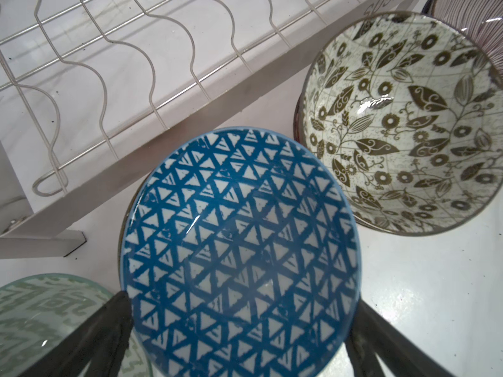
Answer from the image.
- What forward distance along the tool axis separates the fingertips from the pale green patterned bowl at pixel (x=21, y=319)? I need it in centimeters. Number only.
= 2.2
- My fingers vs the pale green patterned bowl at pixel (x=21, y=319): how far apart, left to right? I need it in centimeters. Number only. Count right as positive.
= -13.1
